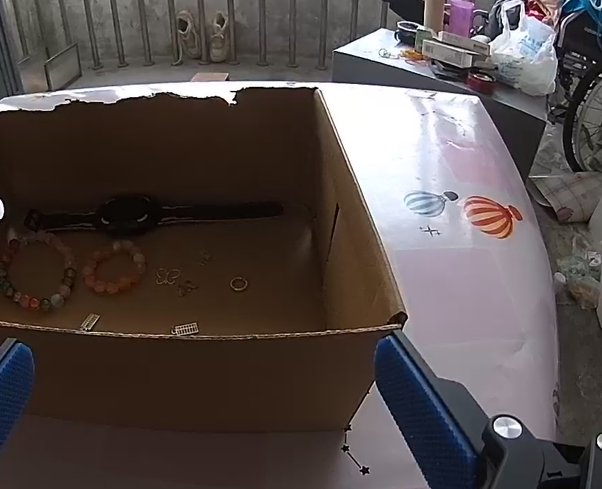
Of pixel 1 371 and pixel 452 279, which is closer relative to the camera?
pixel 1 371

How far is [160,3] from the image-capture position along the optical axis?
1761mm

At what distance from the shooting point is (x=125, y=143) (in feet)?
1.064

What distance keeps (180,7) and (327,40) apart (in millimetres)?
749

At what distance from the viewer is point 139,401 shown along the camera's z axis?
19.4cm

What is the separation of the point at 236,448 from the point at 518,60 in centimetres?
106.1

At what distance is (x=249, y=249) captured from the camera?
1.129 ft

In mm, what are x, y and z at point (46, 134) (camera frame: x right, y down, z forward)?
(-214, -95, 305)

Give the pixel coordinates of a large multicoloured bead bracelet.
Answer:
(37, 275)

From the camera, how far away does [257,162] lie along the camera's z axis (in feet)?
1.162

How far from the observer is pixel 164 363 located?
164 mm

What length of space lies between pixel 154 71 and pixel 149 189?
184.5 centimetres

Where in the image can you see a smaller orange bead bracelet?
[114, 269]

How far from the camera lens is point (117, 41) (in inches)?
73.98

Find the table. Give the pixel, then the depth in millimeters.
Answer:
(468,291), 335 millimeters

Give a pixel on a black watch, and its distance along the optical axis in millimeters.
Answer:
[130, 209], 346 millimeters

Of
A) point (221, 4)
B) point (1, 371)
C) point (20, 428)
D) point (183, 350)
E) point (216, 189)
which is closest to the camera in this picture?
point (1, 371)

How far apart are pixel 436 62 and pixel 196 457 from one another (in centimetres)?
101.9

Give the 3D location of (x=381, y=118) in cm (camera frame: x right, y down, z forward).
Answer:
(11.4, -16.6, 54.8)

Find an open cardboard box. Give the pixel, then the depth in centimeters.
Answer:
(136, 375), 17.1 centimeters

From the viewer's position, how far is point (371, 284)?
0.638 ft

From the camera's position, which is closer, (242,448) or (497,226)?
(242,448)

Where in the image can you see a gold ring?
(238, 284)
